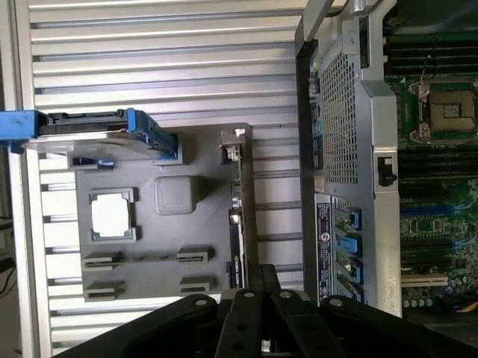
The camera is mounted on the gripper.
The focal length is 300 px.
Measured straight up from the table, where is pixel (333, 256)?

19 mm

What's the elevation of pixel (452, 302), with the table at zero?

36 mm

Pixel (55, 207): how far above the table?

0 mm

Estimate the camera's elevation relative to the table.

364 mm

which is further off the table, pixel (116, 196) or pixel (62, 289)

Pixel (116, 196)

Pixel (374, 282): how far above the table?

167 mm

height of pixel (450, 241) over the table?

22 mm

